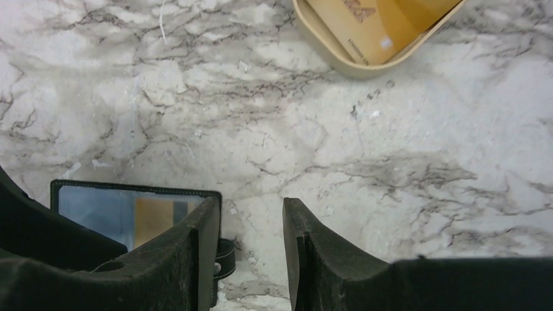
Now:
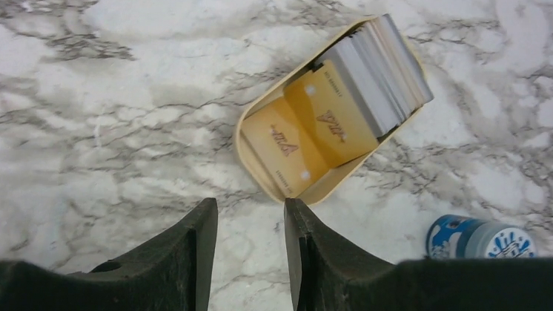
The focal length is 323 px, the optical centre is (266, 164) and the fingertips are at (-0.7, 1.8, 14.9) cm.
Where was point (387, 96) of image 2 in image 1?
out of view
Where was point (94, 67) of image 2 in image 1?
out of view
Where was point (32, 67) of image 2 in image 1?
out of view
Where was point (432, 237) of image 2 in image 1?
out of view
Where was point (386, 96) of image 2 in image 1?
out of view
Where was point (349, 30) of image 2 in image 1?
out of view
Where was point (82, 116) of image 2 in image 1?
[148, 7]
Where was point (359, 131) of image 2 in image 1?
out of view
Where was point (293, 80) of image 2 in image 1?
out of view
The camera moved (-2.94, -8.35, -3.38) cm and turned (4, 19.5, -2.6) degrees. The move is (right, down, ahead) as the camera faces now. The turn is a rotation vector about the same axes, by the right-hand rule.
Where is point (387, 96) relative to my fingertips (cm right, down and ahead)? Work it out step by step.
In image 1: out of view, so can't triangulate
Depth by eye ≈ 27.1 cm
Right of the camera ≈ 10.3 cm
Down from the camera ≈ -5.8 cm
From the fingertips = (right, down, depth) - fingertips = (10.3, -5.8, 27.1) - (-0.7, 1.8, 14.9) = (11.0, -7.6, 12.2) cm
Is that point where the fingertips would close? no
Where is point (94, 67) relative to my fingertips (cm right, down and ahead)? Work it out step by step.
In image 1: out of view, so can't triangulate
Depth by eye ≈ 27.3 cm
Right of the camera ≈ -14.7 cm
Down from the camera ≈ -8.3 cm
From the fingertips = (right, down, depth) - fingertips = (-14.7, -8.3, 27.3) - (-0.7, 1.8, 14.9) = (-14.0, -10.1, 12.4) cm
Is that point where the fingertips would close? no
